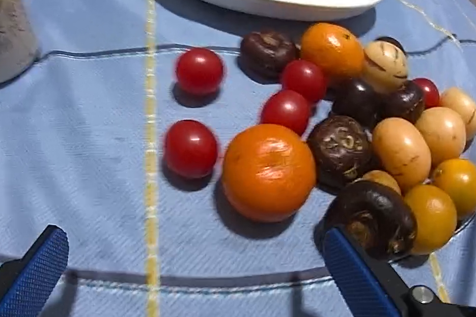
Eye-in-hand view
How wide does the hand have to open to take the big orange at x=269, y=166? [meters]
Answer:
0.043 m.
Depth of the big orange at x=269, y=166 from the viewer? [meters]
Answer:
0.131 m.
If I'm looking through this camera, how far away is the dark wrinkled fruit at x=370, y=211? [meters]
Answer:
0.118 m.
